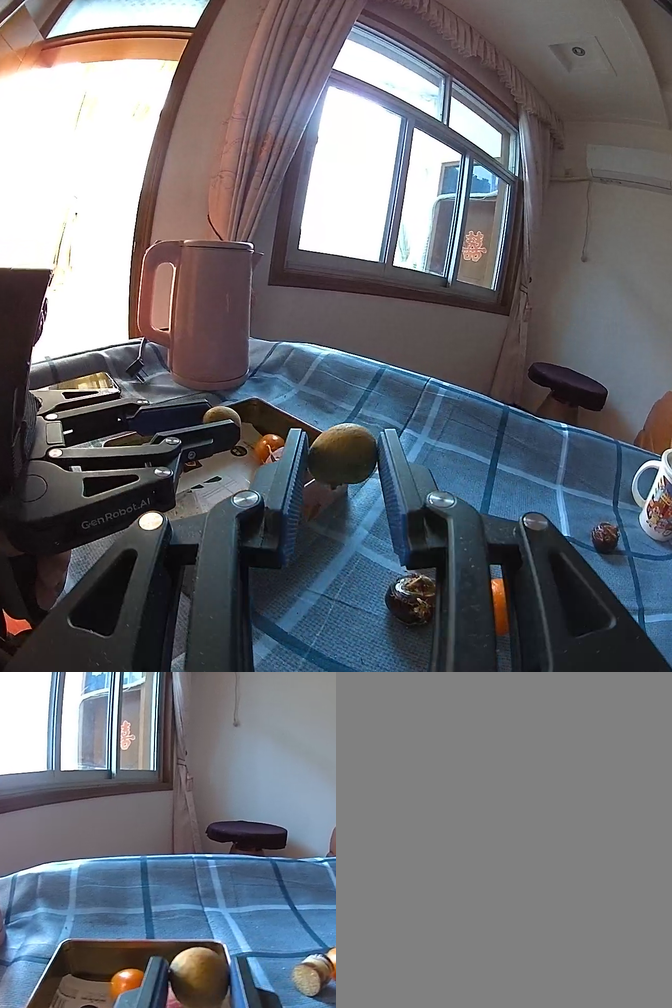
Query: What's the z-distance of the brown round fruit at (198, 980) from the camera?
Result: 4.1 inches
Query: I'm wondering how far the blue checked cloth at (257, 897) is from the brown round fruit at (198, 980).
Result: 13.3 inches
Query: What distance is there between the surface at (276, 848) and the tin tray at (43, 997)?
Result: 81.8 inches
